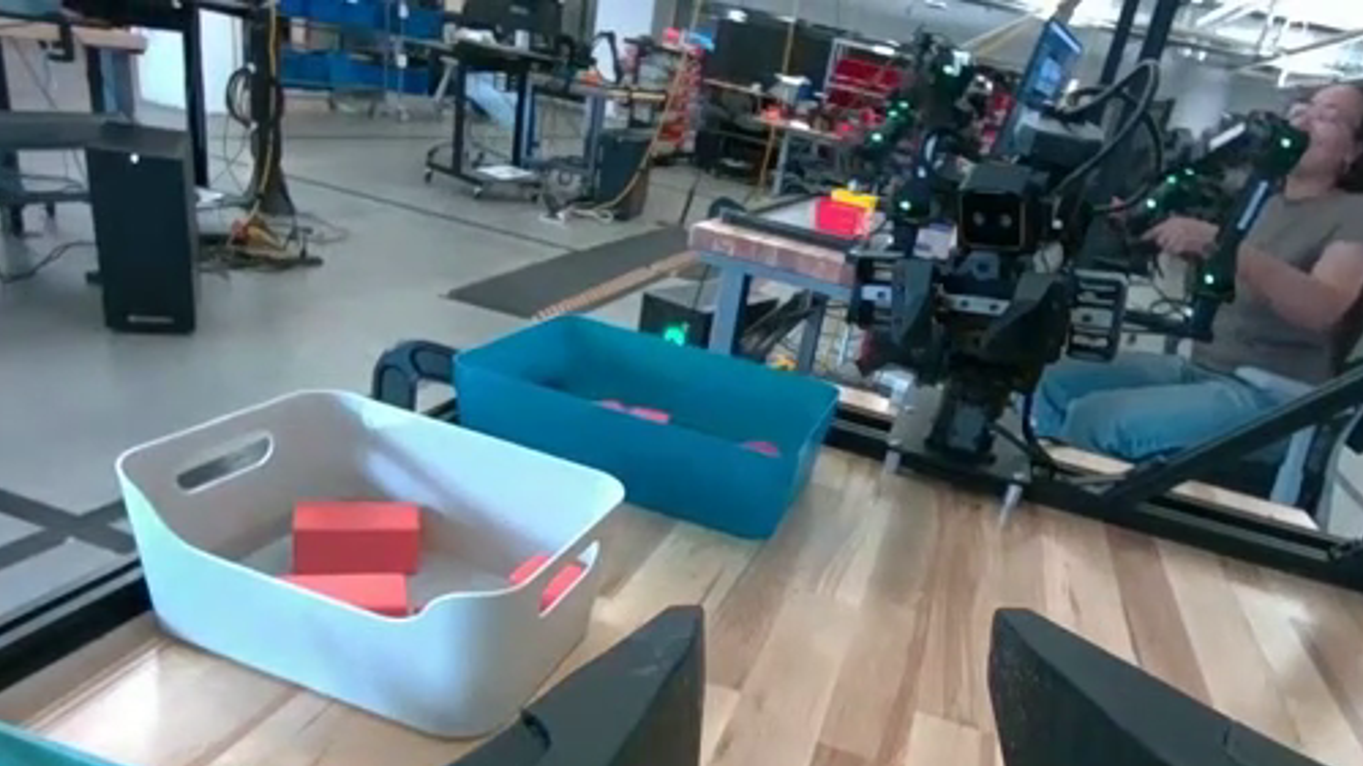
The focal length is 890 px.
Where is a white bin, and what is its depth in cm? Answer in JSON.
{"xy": [440, 669], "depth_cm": 36.0}
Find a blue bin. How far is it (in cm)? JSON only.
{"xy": [573, 363], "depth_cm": 77.5}
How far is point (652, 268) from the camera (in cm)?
484.4
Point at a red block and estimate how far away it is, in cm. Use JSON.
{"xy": [355, 535], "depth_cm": 45.5}
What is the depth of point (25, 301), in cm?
289.5
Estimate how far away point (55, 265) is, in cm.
321.7
